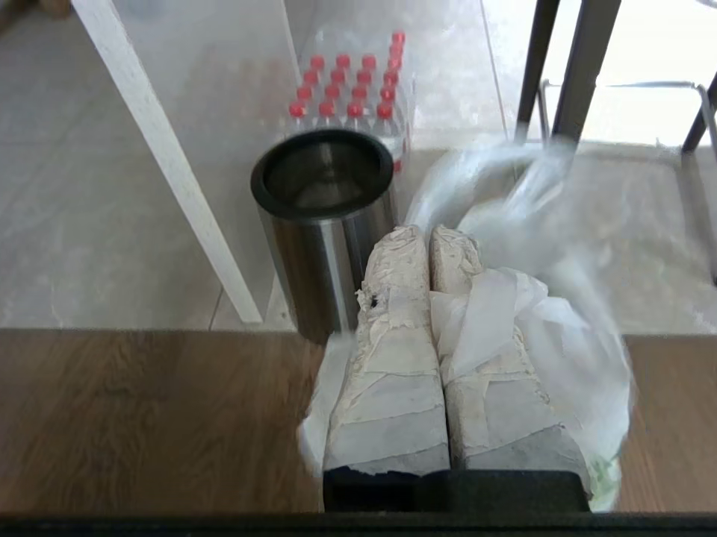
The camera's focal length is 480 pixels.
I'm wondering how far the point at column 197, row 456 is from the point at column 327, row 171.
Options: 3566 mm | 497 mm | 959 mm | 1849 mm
497 mm
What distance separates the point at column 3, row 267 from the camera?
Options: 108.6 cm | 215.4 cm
108.6 cm
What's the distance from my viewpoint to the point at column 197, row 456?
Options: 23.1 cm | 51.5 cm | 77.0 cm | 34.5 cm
77.0 cm
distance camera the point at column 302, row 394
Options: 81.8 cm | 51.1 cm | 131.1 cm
81.8 cm
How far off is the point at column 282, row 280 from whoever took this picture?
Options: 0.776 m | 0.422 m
0.776 m
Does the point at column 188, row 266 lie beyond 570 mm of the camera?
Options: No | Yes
Yes
